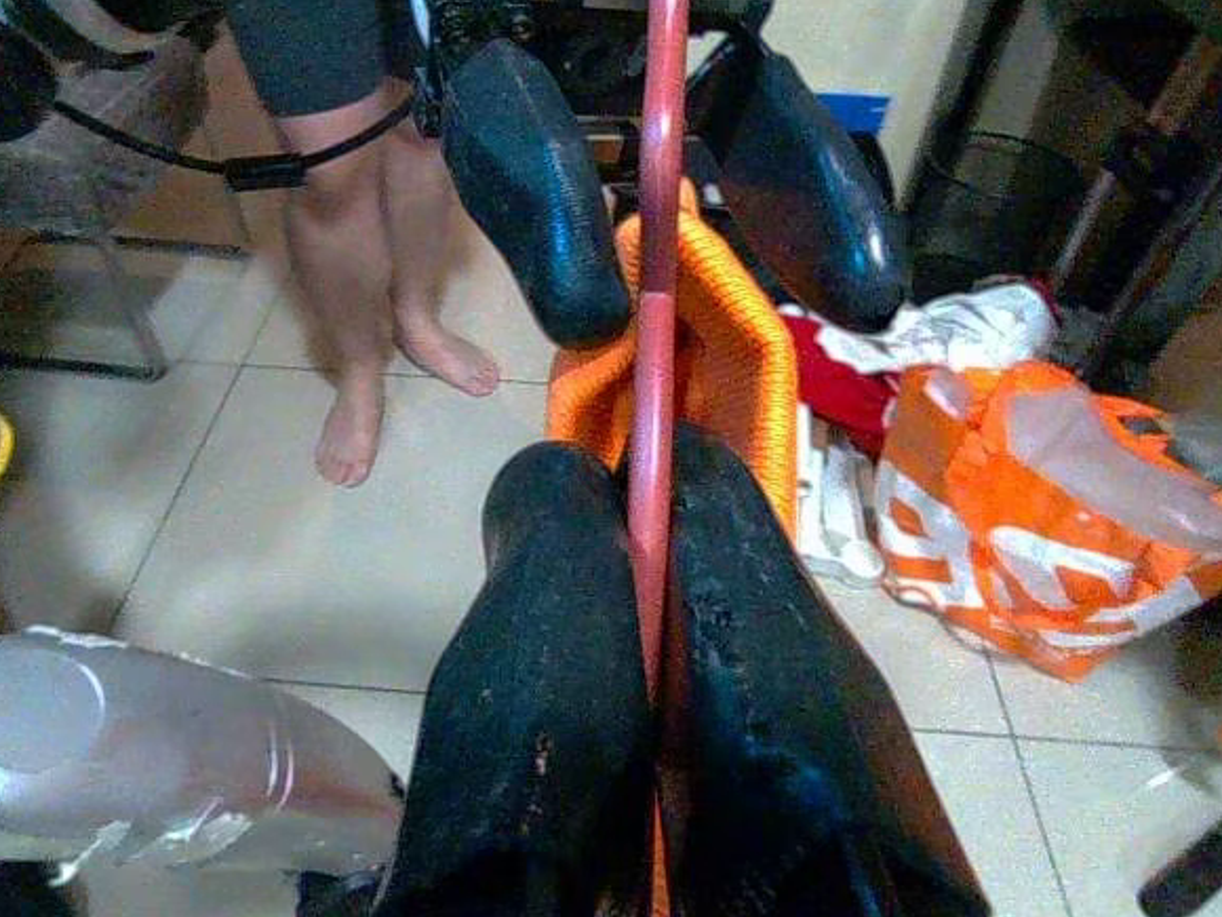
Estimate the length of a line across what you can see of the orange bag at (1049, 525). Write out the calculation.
Physical span ≈ 31.5 cm
Edges: (1000, 652), (1100, 397)
Span in pixels = √((1100 - 1000)² + (652 - 397)²) = 274 px
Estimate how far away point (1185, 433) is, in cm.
102.3
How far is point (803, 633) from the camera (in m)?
0.063
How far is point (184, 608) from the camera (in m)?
1.121
